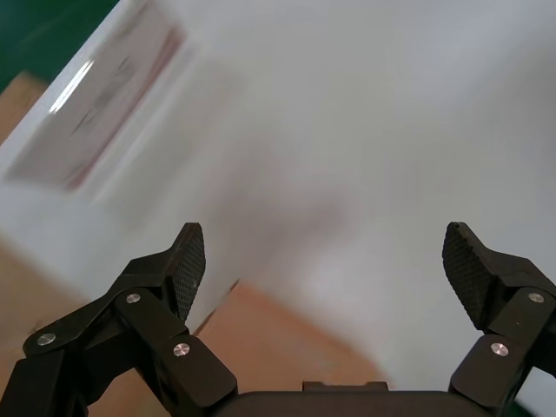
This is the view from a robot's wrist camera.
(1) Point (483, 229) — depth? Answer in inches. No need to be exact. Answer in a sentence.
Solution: Measured from the camera, point (483, 229) is 17 in away.
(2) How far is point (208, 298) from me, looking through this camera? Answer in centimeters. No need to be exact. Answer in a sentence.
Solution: From the lens, point (208, 298) is about 40 cm away.
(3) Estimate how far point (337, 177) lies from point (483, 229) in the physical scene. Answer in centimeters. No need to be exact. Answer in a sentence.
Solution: The straight-line distance between point (483, 229) and point (337, 177) is 18 cm.
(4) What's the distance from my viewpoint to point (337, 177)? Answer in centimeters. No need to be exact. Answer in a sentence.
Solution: From the viewpoint of this photo, point (337, 177) is 41 cm away.
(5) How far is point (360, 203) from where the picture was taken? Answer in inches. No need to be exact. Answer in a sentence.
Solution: From the lens, point (360, 203) is about 16 in away.
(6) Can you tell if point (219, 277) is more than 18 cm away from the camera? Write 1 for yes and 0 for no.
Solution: 1
